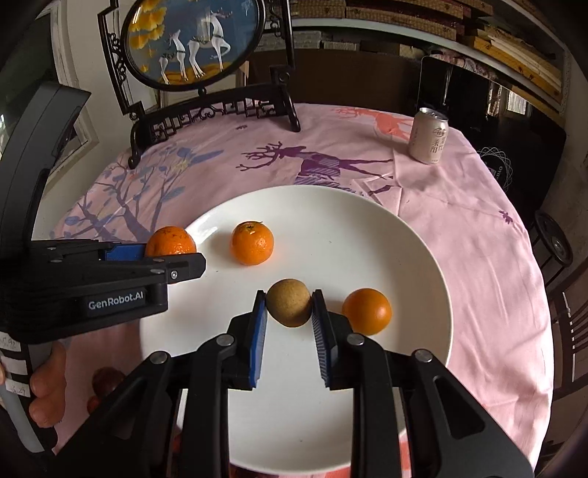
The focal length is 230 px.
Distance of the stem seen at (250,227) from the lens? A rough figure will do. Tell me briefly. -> Close to 194 millimeters.
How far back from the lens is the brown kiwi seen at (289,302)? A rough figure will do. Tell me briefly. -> That's 110 millimeters.
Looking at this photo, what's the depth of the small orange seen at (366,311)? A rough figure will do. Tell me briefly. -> 146 millimeters from the camera.
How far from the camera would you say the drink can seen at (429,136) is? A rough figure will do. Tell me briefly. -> 291 millimeters.
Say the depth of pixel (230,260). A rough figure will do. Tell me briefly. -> Approximately 216 millimeters.
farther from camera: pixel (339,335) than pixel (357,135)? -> no
